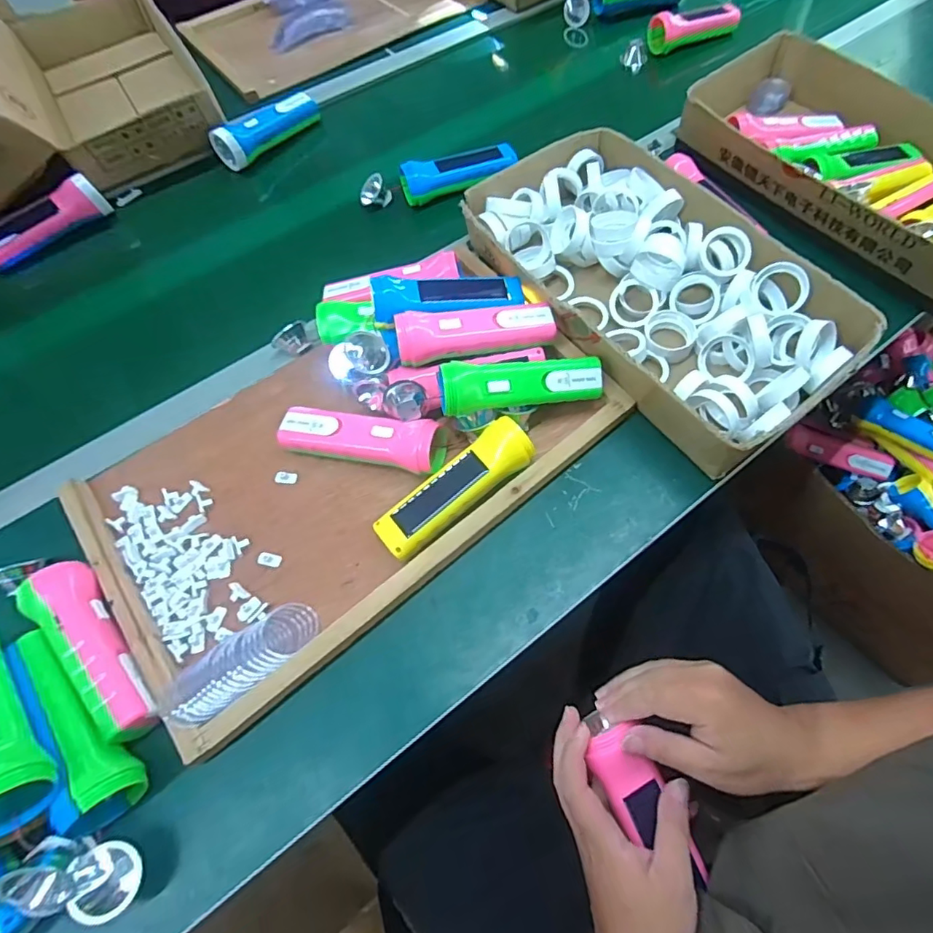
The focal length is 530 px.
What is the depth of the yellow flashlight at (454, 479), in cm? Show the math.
Opposite edges: (382, 544), (524, 432)
True size ≈ 16.5 cm
Apparent size = sqrt((524 - 382)^2 + (544 - 432)^2) = 181 px
Depth = focal length * true size / apparent size = 530 * 16.5 / 181 = 48.3 cm
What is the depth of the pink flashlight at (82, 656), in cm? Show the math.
Opposite edges: (41, 568), (147, 728)
True size ≈ 15.3 cm
Apparent size = sqrt((147 - 41)^2 + (728 - 568)^2) = 192 px
Depth = focal length * true size / apparent size = 530 * 15.3 / 192 = 42.2 cm
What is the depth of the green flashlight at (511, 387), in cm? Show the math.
Opposite edges: (440, 391), (602, 378)
True size ≈ 15.4 cm
Apparent size = sqrt((602 - 440)^2 + (391 - 378)^2) = 163 px
Depth = focal length * true size / apparent size = 530 * 15.4 / 163 = 50.1 cm
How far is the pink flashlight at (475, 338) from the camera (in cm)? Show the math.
Opposite edges: (396, 340), (556, 330)
True size ≈ 15.6 cm
Apparent size = sqrt((556 - 396)^2 + (340 - 330)^2) = 160 px
Depth = focal length * true size / apparent size = 530 * 15.6 / 160 = 51.7 cm
